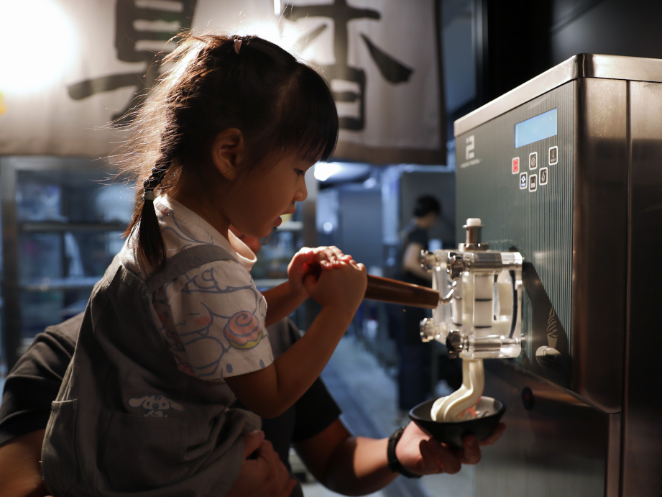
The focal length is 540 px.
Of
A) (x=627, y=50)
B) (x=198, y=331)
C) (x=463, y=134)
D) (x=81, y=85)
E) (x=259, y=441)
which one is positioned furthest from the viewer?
(x=81, y=85)

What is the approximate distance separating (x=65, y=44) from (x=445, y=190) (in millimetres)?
3129

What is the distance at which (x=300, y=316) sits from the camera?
509 cm

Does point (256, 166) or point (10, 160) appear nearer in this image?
point (256, 166)

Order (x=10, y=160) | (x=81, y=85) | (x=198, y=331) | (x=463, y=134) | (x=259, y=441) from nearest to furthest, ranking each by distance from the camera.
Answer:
(x=198, y=331) < (x=259, y=441) < (x=463, y=134) < (x=81, y=85) < (x=10, y=160)

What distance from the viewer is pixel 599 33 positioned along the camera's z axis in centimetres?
131

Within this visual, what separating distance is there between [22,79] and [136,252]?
1.79m

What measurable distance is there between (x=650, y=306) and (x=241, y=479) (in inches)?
21.7

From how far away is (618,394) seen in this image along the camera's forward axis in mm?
623

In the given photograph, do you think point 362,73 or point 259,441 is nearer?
point 259,441

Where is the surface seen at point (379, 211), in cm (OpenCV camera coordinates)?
(61, -47, 684)

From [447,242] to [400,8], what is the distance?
7.73 feet

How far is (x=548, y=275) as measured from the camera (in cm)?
69

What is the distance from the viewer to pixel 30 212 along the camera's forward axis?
2958mm

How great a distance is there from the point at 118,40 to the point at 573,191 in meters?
1.96

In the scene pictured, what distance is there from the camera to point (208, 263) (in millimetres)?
630

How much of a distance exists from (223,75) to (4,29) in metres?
1.81

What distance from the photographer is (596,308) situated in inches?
24.3

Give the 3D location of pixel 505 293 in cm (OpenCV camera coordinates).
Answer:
(25, 6, 75)

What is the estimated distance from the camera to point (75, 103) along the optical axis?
2101 millimetres

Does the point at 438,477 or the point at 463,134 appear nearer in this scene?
the point at 463,134

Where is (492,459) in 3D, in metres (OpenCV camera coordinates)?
(0.28, 0.37, 0.93)

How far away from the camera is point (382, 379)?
484 cm
